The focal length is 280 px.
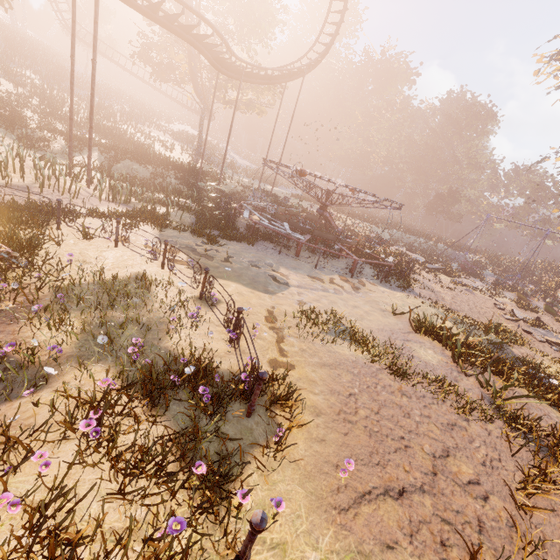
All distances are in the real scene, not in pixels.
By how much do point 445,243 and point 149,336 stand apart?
43.3m

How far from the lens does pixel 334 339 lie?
7770mm

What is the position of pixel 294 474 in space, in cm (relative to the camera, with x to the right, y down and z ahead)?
(21, 287, 412)

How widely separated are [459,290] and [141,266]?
759 inches

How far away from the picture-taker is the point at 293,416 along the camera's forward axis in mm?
5121

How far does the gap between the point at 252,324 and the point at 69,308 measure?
4.24 meters

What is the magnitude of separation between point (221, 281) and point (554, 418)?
1038cm

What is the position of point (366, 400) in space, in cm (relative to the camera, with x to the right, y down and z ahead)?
(190, 266, 618)

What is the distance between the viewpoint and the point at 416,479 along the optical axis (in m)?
4.66

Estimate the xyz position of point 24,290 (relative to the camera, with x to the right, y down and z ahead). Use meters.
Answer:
(-6.02, 0.24, 6.58)

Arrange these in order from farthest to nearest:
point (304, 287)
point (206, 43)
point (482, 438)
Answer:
point (206, 43) → point (304, 287) → point (482, 438)

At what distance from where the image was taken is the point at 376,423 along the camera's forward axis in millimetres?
5574

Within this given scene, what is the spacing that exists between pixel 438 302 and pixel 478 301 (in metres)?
6.59

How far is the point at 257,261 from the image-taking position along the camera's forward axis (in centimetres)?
1251

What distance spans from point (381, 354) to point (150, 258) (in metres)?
7.59

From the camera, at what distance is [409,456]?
5.04 m

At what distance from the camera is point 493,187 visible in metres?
67.0

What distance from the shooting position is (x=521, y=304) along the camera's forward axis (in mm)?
21438

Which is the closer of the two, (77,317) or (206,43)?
(77,317)

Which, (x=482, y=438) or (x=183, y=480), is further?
(x=482, y=438)

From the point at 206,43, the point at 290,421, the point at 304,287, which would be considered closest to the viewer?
the point at 290,421

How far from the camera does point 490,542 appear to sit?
4.06 metres
